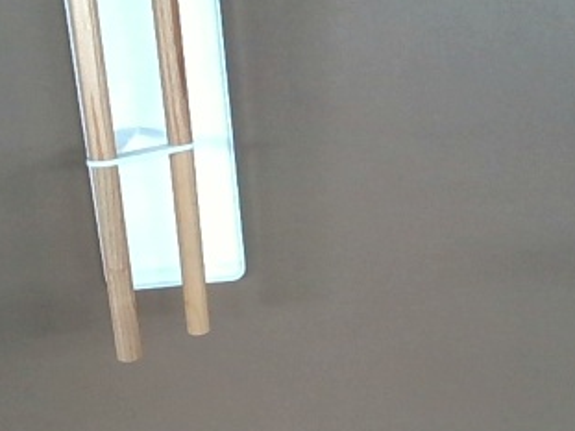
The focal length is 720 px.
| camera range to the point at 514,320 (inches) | 22.7 |
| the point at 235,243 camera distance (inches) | 21.2 |
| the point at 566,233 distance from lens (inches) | 22.2 |
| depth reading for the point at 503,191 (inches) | 21.7 |
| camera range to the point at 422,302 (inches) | 22.3 |
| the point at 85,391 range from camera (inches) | 22.1 |
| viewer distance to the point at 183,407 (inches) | 22.5 |
